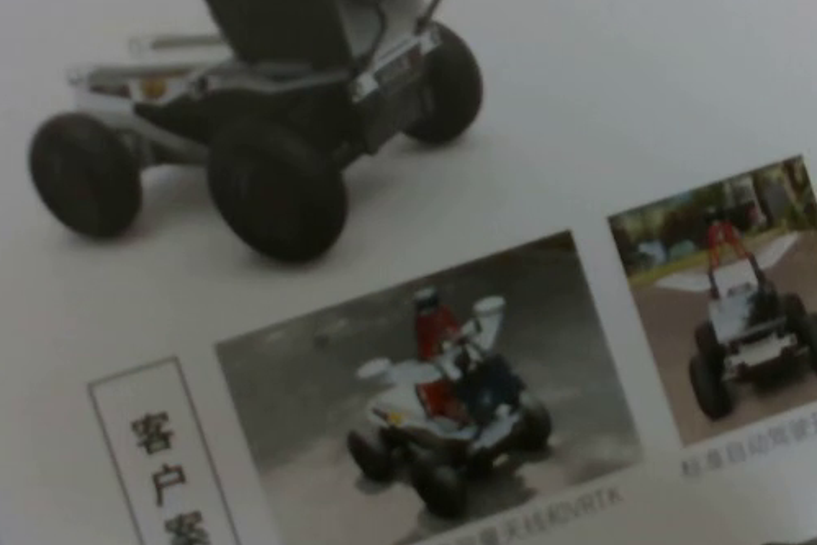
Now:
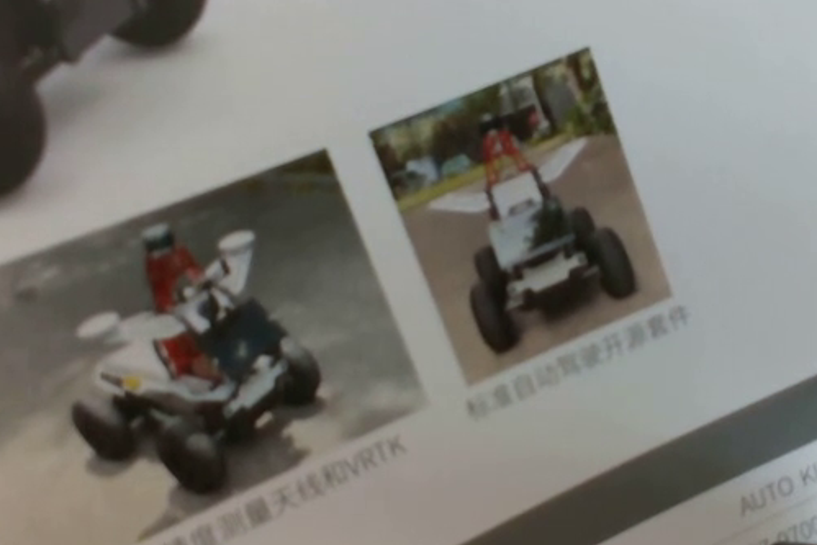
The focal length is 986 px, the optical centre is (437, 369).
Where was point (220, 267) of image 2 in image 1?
[474, 326]
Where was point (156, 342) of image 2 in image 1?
[417, 386]
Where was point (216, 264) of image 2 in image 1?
[471, 323]
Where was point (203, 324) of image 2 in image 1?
[457, 374]
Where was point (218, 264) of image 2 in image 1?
[473, 323]
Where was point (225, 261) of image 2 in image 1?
[478, 321]
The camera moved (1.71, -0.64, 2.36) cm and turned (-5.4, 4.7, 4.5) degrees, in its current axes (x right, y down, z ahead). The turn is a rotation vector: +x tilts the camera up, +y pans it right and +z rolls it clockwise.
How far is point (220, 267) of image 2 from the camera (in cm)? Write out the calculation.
In image 1: (474, 326)
Lens distortion: small
Corrected for the turn = (474, 326) rotated by (5.4, -4.7, -4.5) degrees = (386, 233)
Shift in x = 386 − 220 = 166 px
Pixels from centre = 386 − 437 = -51 px
Depth = (focal length × move right − pixels from centre × move ahead) / shift = (986 × 1.71 − (-51) × 2.36) / 166 = (1686.06 − (-120.36)) / 166 = 1806.42 / 166 = 10.9 cm
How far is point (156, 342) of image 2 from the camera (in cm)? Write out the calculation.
In image 1: (417, 386)
Lens distortion: small
Corrected for the turn = (417, 386) rotated by (5.4, -4.7, -4.5) degrees = (333, 298)
Shift in x = 333 − 156 = 177 px
Pixels from centre = 333 − 437 = -104 px
Depth = (focal length × move right − pixels from centre × move ahead) / shift = (986 × 1.71 − (-104) × 2.36) / 177 = (1686.06 − (-245.44)) / 177 = 1931.5 / 177 = 10.9 cm
